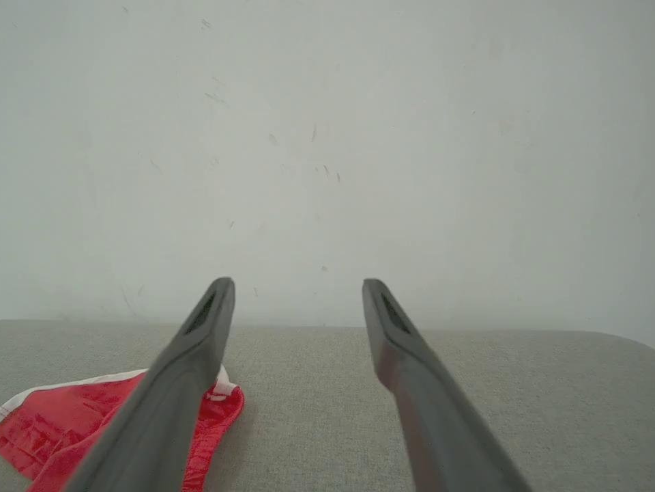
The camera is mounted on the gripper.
- Could you estimate how far the garment at <43, 423> is from the camera?
- approx. 26.6 centimetres
- From the camera, how far is the spot at pixel <131, 165>?
- approx. 52.2 centimetres
- Judging from the image, how far is the spot at pixel <15, 224> from the spot at pixel <610, 302>?
- approx. 105.1 centimetres
